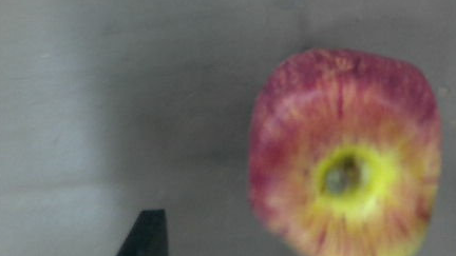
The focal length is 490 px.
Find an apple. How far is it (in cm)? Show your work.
Position in the image: (345, 135)
Opposite edges: (249, 163), (440, 163)
Apparent size = 440 - 249 = 191 px
True size ≈ 7.1 cm
Depth = focal length * true size / apparent size = 490 * 7.1 / 191 = 18.2 cm
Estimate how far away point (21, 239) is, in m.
0.255
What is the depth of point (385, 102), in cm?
17.3
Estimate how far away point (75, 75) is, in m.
0.240
